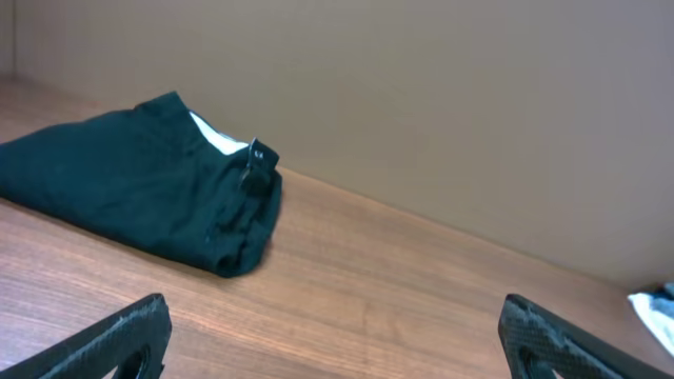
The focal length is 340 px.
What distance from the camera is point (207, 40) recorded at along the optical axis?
0.527 metres

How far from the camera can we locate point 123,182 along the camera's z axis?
1.182ft

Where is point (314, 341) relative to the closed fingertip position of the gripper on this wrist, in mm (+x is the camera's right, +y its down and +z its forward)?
(-21, 107, 222)

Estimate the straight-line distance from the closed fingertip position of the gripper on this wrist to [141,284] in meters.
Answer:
0.274

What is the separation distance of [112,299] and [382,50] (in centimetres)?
46.4

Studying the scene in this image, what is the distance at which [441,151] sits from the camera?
0.593m

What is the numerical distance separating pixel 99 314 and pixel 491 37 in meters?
0.578

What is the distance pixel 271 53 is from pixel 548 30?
414 millimetres

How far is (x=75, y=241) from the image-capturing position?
1.033ft

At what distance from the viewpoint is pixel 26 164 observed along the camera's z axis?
0.333 metres

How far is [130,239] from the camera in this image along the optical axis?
32.4cm

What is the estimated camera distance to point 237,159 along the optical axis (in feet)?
1.465

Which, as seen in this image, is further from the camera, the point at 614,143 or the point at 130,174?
the point at 614,143

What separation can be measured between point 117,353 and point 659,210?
84.8 cm

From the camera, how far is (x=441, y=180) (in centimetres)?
62.0

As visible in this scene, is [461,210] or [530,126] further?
[461,210]

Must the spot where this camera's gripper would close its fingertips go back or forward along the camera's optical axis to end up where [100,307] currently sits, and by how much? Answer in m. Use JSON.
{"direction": "forward", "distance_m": 0.174}

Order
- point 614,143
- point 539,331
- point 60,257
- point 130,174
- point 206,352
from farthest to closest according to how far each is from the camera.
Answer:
point 614,143 → point 130,174 → point 60,257 → point 206,352 → point 539,331

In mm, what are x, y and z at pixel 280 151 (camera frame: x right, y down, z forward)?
(-102, -70, 610)

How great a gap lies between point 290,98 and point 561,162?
0.482 metres

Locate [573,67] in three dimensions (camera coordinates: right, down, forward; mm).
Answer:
(361, -188, 518)

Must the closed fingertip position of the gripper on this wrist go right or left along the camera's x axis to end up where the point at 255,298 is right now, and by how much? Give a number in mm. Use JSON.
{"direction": "left", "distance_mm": 80}

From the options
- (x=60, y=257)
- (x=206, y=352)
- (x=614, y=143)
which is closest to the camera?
(x=206, y=352)

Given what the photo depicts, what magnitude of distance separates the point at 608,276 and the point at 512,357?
81.6cm

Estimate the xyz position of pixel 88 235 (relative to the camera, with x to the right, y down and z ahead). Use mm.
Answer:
(-240, 43, 327)

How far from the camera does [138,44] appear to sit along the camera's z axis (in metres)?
0.535
